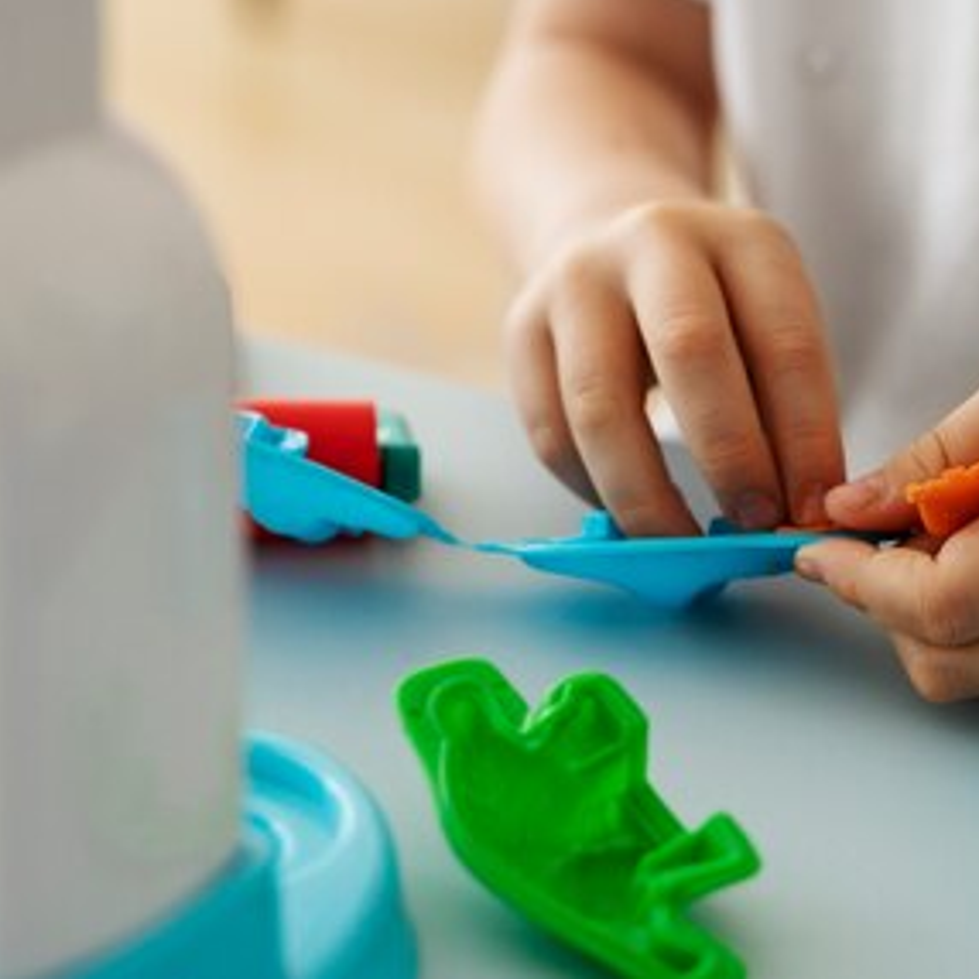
From the lens, the blue plastic spatula at [576, 556] is about 0.853 metres away.
